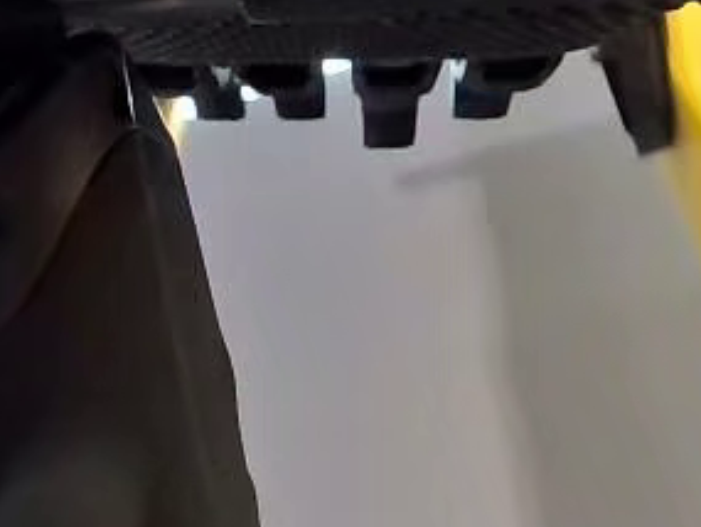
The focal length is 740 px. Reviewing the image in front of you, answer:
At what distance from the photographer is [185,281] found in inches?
2.92

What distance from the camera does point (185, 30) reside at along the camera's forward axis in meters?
0.07

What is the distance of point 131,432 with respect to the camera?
63mm

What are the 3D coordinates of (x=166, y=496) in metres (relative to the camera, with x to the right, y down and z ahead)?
(-0.017, 0.021, 0.068)

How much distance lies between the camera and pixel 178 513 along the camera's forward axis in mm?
70

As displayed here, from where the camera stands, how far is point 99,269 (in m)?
0.06

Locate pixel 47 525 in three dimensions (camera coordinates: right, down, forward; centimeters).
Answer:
(-2.3, 2.0, 5.7)

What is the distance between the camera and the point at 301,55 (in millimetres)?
79

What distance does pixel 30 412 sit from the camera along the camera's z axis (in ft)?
0.17

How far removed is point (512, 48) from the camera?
81 mm

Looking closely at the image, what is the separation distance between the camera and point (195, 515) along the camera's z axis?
0.242ft

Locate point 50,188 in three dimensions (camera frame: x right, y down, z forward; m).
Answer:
(-0.023, -0.006, 0.053)
